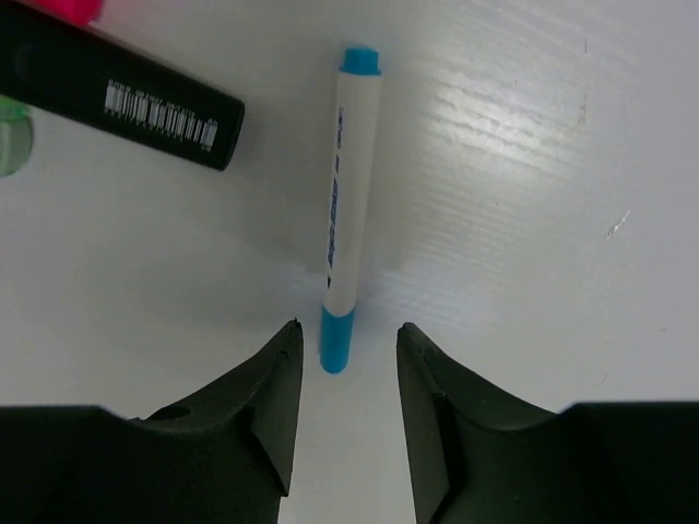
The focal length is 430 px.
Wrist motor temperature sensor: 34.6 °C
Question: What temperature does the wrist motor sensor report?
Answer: The wrist motor sensor reports a temperature of 34.6 °C.

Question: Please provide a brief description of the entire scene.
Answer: A white marker with blue ends lies on a pale, lightly scratched surface, with two dark gripper fingers visible at the bottom of the view. At the upper left, a black object bearing a barcode is partly visible, along with portions of a pink item and a green item.

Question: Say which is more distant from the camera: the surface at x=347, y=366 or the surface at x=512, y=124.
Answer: It's the surface at x=347, y=366.

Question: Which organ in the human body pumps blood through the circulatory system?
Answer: The heart pumps blood through the circulatory system.

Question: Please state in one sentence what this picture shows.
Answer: The picture shows a robotic gripper positioned near a white and blue marker on a pale surface, with a few other objects partly visible at the upper left.

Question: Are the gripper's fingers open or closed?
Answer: The gripper's fingers are open.

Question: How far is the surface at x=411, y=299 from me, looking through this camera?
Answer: Looks like 6.8 inches.

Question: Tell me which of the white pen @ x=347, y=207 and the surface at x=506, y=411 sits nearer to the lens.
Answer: The surface at x=506, y=411 is the nearer one.

